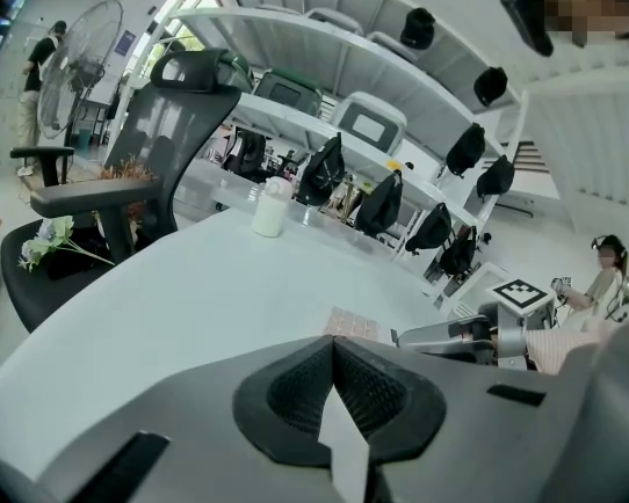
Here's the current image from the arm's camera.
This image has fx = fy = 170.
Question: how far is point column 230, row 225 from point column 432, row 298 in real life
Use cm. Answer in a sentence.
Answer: It comes to 102.3 centimeters.

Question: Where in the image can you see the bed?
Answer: I'd need a view that shows the bed, and this one doesn't.

